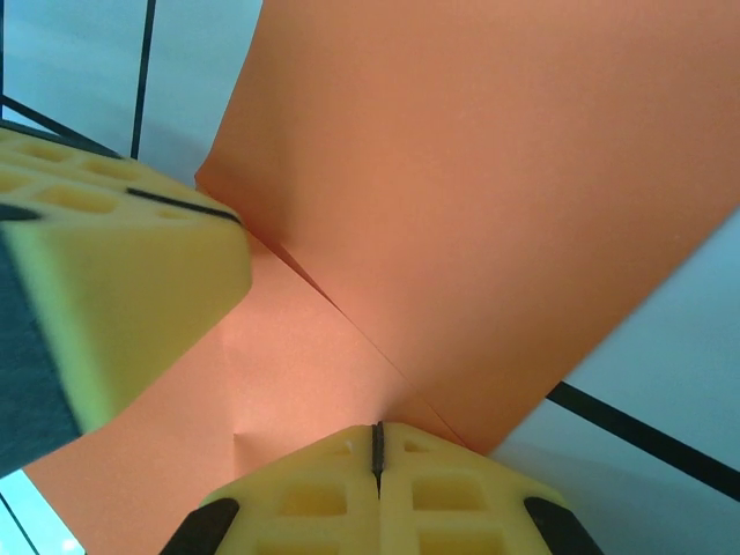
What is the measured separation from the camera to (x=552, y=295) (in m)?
0.073

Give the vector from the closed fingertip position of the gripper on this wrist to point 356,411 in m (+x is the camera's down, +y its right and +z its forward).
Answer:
(-0.007, -0.005, 0.005)

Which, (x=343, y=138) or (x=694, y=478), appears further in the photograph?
(x=343, y=138)

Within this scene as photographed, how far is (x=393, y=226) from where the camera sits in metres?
0.088

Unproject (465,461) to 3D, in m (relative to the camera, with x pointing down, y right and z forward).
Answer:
(0.029, 0.015, 0.073)

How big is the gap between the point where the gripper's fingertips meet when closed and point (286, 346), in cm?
3.3

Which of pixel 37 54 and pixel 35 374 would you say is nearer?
pixel 35 374

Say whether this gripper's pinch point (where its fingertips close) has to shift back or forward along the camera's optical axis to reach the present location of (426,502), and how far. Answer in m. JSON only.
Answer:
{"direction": "back", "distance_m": 0.021}

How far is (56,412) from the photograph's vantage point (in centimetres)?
6.9

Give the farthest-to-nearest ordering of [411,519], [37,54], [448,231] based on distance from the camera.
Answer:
1. [37,54]
2. [448,231]
3. [411,519]

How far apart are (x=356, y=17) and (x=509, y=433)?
82mm

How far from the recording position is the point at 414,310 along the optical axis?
0.088m

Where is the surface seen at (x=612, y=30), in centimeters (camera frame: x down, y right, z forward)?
(-3.6, 3.5, 6.4)

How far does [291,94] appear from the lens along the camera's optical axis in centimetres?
9.9

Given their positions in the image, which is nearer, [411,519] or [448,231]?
[411,519]

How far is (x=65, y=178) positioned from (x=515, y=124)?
0.254 feet

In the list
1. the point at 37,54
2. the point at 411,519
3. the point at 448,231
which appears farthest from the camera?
the point at 37,54

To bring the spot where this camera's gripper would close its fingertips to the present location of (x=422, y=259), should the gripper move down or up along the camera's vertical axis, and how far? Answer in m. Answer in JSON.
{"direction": "up", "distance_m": 0.039}

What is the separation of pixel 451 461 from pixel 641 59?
0.066 m

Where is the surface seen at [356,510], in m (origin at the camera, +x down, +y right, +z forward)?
(0.031, -0.002, 0.061)

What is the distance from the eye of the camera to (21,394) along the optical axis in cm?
6.6

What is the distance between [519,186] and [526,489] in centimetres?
4.6

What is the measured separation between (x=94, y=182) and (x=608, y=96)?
88 mm

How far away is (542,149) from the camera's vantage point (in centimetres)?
7.2

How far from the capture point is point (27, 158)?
84 millimetres

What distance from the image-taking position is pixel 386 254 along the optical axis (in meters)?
0.090
